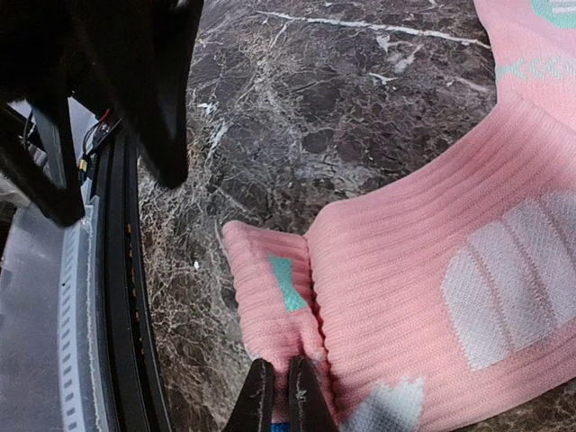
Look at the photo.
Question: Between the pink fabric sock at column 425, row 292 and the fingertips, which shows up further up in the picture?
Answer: The pink fabric sock at column 425, row 292.

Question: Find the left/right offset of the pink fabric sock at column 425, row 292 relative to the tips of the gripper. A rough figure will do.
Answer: 4 centimetres to the right.

